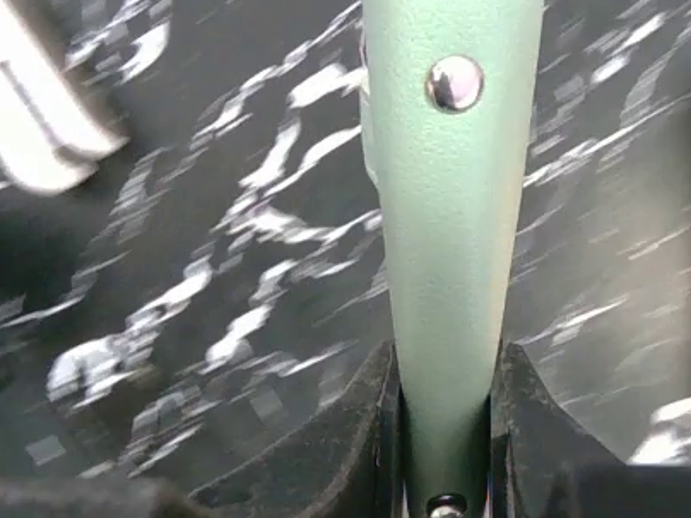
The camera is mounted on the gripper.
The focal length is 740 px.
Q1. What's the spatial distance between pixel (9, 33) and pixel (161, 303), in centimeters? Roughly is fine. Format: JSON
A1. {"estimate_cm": 14}

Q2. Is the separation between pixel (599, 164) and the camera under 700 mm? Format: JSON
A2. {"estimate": true}

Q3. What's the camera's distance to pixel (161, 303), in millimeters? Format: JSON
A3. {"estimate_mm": 362}

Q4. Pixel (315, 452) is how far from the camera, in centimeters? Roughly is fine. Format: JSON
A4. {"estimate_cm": 9}

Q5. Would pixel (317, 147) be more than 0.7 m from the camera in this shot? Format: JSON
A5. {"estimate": false}

